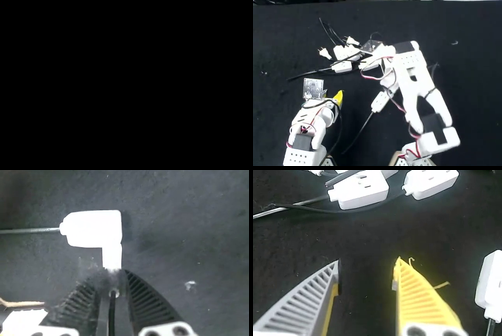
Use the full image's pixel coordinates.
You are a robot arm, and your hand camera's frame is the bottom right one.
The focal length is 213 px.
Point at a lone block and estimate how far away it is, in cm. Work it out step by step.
Position in the image: (500, 285)
Edges: (496, 250), (496, 322)
Span in the image = 322 - 250 = 72 px
Actual span ≈ 5.7 cm
Depth = focal length × actual span / span in the image = 213 × 5.7 / 72 = 16.9 cm
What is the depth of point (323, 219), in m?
0.201
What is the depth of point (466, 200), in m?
0.227
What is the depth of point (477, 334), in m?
0.164
